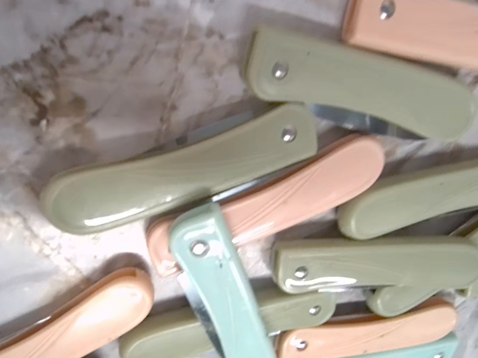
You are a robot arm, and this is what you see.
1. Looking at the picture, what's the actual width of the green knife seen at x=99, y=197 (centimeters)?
1.9 cm.
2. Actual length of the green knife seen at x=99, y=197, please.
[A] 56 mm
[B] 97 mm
[B] 97 mm
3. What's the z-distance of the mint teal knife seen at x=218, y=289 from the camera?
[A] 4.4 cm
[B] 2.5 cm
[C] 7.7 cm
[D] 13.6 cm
[D] 13.6 cm
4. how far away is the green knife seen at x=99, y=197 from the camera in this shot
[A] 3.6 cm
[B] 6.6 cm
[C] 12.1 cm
[C] 12.1 cm
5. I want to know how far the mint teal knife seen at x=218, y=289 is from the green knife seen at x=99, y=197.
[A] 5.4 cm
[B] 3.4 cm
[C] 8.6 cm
[A] 5.4 cm
